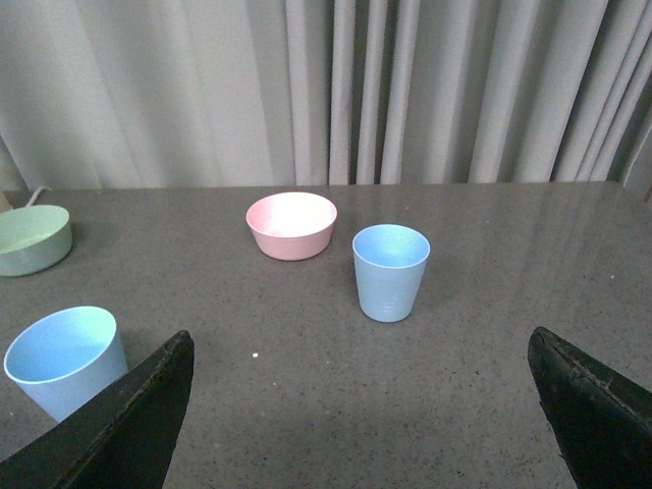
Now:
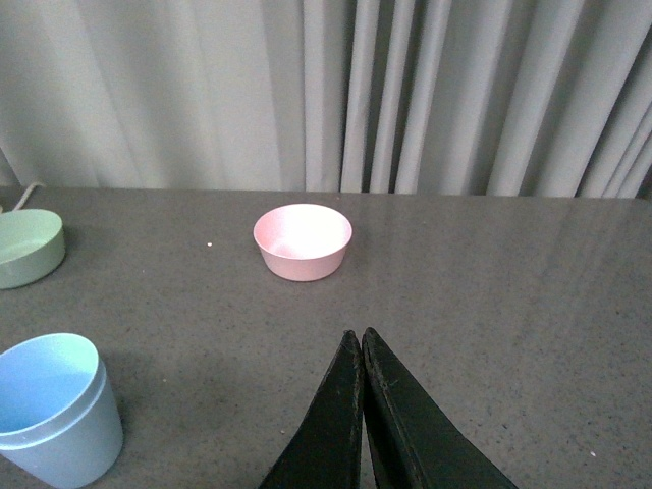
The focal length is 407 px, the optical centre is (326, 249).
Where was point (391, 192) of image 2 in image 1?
[377, 183]
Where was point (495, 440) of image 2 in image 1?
[467, 384]
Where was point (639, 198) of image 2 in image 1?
[610, 180]
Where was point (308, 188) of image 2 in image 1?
[298, 183]
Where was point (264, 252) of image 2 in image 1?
[255, 233]
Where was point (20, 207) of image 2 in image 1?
[31, 204]
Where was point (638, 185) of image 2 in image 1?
[607, 169]
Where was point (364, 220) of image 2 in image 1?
[350, 208]
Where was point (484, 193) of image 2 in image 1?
[465, 181]
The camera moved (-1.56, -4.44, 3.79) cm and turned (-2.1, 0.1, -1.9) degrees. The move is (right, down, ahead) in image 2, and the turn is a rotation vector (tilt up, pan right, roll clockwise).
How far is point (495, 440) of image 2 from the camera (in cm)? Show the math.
Match in image 1: (467, 384)
Lens distortion: small
Corrected for the turn = (467, 384) rotated by (2.1, -0.1, 1.9) degrees = (460, 372)
Disparity in y = 372 - 440 = -68 px
Pixels from centre = 372 - 249 = 123 px
Depth = (focal length × move down - pixels from centre × move ahead) / disparity = (407 × (-4.44) - 123 × 3.79) / (-68) = (-1807.08 - 466.17) / (-68) = -2273.25 / (-68) = 33.4 cm
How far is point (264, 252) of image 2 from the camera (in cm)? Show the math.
Match in image 1: (255, 233)
Lens distortion: small
Corrected for the turn = (255, 233) rotated by (2.1, -0.1, 1.9) degrees = (255, 216)
Disparity in y = 216 - 252 = -36 px
Pixels from centre = 216 - 249 = -33 px
Depth = (focal length × move down - pixels from centre × move ahead) / disparity = (407 × (-4.44) - (-33) × 3.79) / (-36) = (-1807.08 - (-125.07)) / (-36) = -1682.01 / (-36) = 46.7 cm
